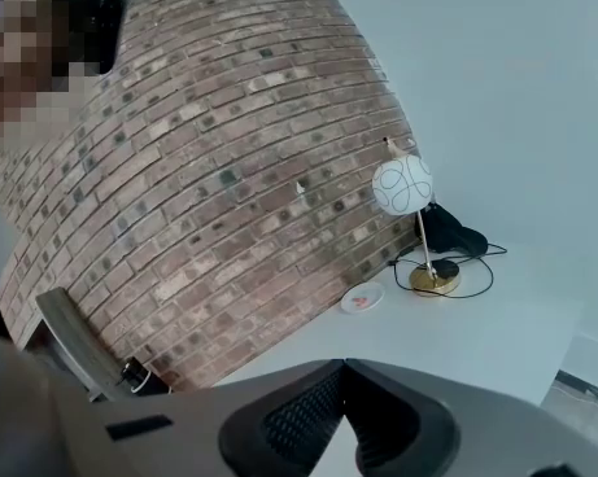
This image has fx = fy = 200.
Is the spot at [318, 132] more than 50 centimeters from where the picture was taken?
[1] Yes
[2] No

[1] Yes

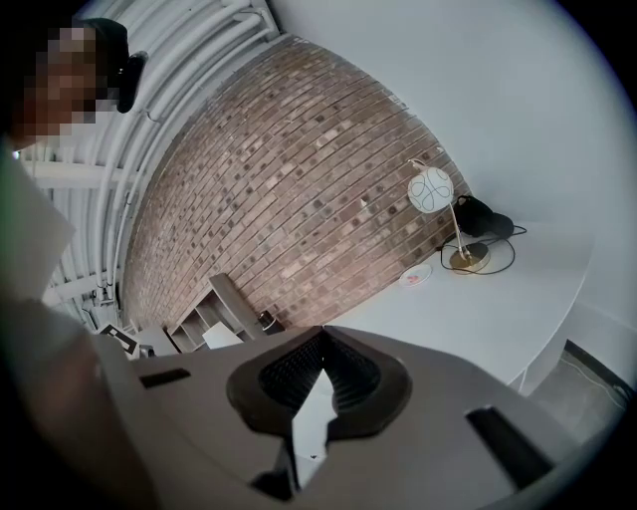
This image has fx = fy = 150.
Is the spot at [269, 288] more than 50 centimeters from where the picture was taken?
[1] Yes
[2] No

[1] Yes

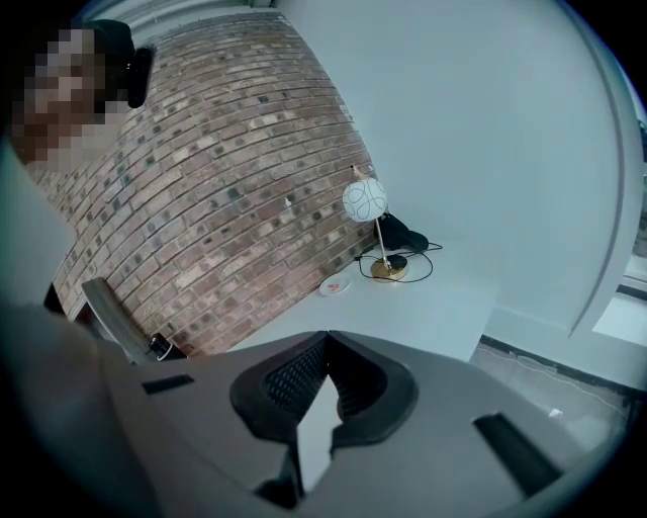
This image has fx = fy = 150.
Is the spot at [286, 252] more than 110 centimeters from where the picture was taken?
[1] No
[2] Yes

[1] No

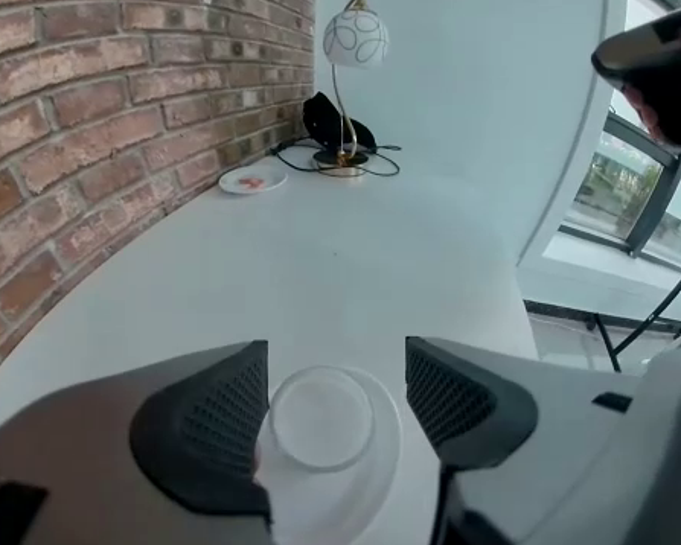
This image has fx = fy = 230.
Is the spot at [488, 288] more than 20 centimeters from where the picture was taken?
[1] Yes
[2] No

[1] Yes

